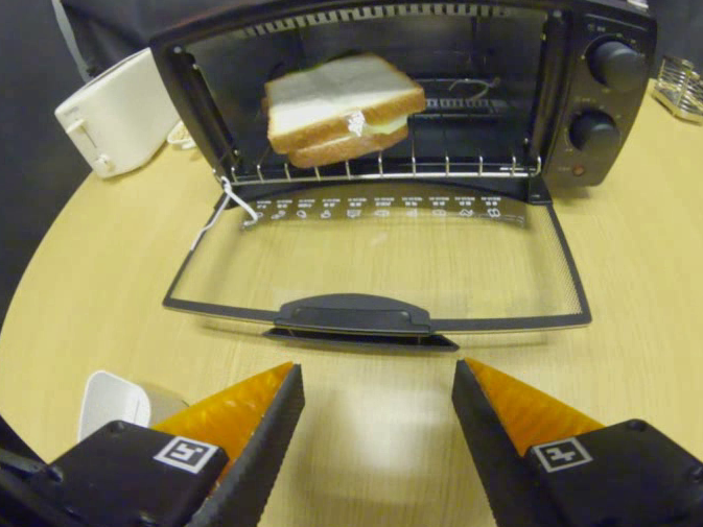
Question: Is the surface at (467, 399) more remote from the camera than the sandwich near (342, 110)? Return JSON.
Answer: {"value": false}

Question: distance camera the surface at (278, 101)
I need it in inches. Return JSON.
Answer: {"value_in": 8.1}

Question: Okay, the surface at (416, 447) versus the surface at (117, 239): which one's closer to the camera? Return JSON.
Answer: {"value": "surface at (416, 447)"}

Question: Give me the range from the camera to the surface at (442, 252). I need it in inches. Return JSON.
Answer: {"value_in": 9.1}

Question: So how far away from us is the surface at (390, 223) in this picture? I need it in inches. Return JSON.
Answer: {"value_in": 10.1}

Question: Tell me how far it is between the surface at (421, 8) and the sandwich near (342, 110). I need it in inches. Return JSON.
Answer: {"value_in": 3.5}

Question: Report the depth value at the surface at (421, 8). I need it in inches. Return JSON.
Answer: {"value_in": 5.2}

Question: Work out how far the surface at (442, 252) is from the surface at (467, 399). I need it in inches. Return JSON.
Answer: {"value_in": 5.3}

